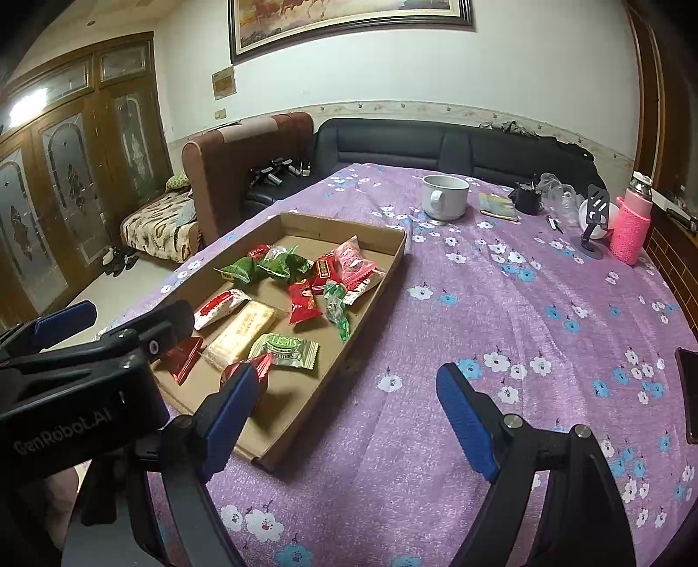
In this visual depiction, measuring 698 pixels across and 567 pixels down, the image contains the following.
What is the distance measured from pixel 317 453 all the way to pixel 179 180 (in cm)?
275.9

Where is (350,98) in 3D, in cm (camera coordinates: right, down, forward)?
(1.6, -136.3, 151.8)

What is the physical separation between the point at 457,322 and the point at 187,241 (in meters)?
1.677

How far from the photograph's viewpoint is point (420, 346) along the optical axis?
0.242 metres

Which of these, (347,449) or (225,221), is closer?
(347,449)

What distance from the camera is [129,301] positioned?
1.573 metres

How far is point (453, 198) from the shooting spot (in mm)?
404

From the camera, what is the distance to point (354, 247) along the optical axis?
0.335 m

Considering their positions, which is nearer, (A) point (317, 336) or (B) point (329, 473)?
(B) point (329, 473)

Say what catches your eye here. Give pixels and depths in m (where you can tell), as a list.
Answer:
- pink bottle (631, 231)
- shallow cardboard tray (395, 249)
- beige biscuit pack (242, 332): 0.244 m
- green-white pack (286, 349): 0.217 m
- phone stand (596, 218)
- white mug (445, 196): 0.404 m

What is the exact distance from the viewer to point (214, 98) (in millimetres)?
1852

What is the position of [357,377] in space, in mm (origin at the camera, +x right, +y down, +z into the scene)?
(9, 72, 219)

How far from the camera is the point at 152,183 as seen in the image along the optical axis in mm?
2360

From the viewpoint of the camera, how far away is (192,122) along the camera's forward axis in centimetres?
212.3

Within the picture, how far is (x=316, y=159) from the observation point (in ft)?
5.211

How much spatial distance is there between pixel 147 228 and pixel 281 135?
4.251 feet

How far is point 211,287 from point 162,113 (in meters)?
3.522

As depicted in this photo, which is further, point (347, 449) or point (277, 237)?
point (277, 237)
